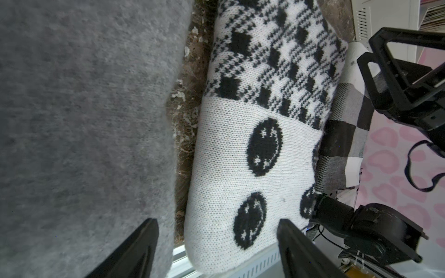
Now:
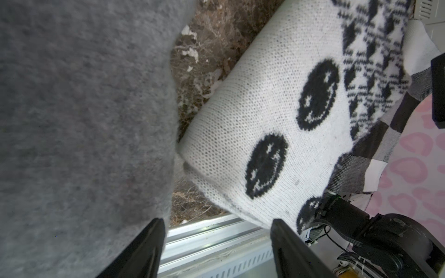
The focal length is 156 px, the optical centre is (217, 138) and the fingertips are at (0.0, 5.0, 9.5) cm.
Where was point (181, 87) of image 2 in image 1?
[174, 122]
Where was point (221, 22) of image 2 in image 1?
[200, 68]
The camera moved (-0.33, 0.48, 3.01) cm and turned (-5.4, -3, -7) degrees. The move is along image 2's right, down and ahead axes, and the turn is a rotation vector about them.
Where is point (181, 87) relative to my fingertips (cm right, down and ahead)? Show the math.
In image 1: (174, 122)
Lens distortion: small, but non-square pixels can throw off triangulation
Depth by eye ≈ 13.5 cm
Right of the camera ≈ -3.1 cm
Down from the camera ≈ -4.1 cm
From the fingertips = (right, down, depth) − fingertips = (-3.1, -4.1, 13.5) − (0.0, 5.0, 9.5) = (-3.1, -9.1, 4.0) cm
Would the fingertips close on that exact spot? no
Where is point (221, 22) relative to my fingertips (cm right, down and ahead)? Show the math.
In image 1: (200, 68)
Lens distortion: small
Without the rotation = (200, 68) rotated by (5.4, 3, 7) degrees = (218, 49)
Parallax in y = 49 − 22 = 27 px
Pixels from centre = 49 − 138 = -89 px
Depth = (focal length × move down − pixels from centre × move ahead) ÷ parallax = (156 × 0.48 − (-89) × 3.01) ÷ 27 = (74.88 − (-267.89)) ÷ 27 = 342.77 ÷ 27 = 12.7 cm
Right of the camera ≈ 0.3 cm
Down from the camera ≈ -8.9 cm
From the fingertips = (right, down, depth) − fingertips = (0.3, -8.9, 12.7) − (0.0, 5.0, 9.5) = (0.3, -13.9, 3.2) cm
Would the fingertips close on that exact spot? no
